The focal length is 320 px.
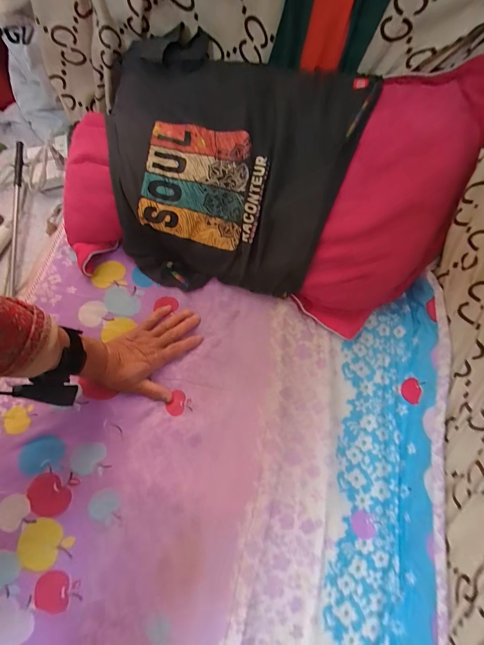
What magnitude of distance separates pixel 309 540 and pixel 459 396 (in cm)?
27.7

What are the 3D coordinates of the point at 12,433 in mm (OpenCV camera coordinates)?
(-341, 165, 477)

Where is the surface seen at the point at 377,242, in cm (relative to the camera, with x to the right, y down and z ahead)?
(20.0, -11.8, 47.1)

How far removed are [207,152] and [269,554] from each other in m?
0.607

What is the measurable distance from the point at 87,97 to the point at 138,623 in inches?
33.95

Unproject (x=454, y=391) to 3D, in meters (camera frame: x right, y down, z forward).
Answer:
(0.285, 0.092, 0.430)

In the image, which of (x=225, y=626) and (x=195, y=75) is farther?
(x=195, y=75)

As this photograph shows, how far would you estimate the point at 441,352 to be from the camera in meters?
0.448

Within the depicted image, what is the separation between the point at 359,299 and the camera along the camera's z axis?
51.6 centimetres

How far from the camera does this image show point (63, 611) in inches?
16.04

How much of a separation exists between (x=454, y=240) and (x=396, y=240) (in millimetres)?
84

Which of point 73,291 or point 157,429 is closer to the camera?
point 157,429

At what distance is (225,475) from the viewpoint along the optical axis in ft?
1.503

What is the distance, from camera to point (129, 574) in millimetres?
417

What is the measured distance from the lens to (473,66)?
44.2 centimetres

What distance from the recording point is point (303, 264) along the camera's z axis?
0.506m

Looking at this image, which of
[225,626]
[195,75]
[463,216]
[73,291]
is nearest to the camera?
[225,626]

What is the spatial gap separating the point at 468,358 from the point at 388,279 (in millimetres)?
153

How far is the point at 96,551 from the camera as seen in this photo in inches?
16.80

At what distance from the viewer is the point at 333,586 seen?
16.57 inches

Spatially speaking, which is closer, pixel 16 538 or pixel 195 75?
pixel 16 538

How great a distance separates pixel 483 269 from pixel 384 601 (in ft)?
1.479

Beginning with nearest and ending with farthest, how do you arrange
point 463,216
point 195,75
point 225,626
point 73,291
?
1. point 225,626
2. point 463,216
3. point 195,75
4. point 73,291
